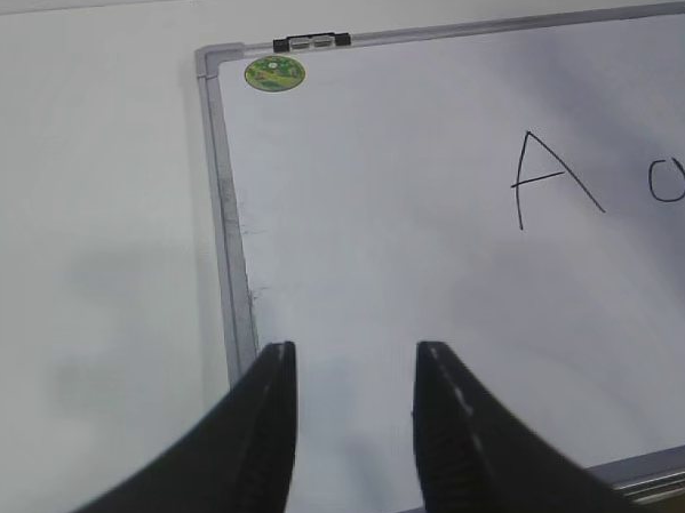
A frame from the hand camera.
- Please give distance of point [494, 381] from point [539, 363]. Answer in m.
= 0.030
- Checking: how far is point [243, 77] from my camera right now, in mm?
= 490
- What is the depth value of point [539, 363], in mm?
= 332
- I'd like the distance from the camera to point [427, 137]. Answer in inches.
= 17.7
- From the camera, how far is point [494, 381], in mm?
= 325
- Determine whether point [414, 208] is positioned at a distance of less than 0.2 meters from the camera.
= No
